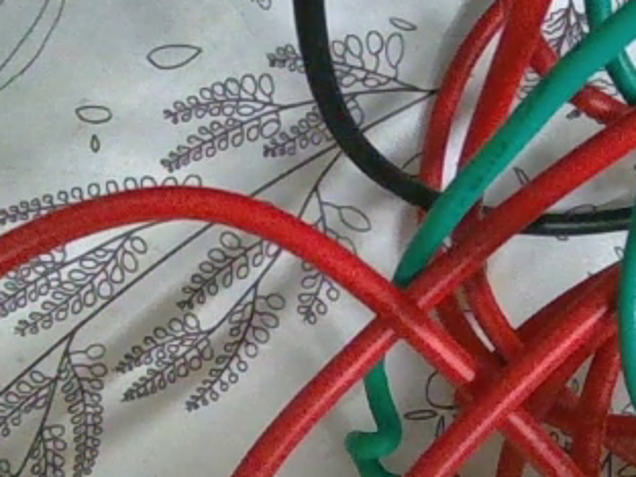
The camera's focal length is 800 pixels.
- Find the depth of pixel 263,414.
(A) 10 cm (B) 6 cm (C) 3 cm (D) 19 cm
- A
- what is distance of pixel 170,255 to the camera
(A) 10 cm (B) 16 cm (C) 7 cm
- A
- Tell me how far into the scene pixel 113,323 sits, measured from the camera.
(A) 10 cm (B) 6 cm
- A
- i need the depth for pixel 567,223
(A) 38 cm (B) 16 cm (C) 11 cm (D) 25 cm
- C
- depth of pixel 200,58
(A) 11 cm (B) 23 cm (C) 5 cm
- A
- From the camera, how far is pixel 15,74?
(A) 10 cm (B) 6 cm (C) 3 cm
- A
